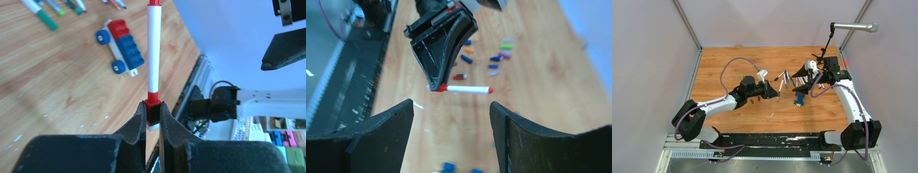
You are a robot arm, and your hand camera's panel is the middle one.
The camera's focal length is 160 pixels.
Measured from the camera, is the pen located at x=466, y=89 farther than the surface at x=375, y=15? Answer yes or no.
No.
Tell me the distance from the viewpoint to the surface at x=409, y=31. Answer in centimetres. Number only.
22.7
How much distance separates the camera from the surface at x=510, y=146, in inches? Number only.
3.6
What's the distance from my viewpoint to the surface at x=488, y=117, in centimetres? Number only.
41.3
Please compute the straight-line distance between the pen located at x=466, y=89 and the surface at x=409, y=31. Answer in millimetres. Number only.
118
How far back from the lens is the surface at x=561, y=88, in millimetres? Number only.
482
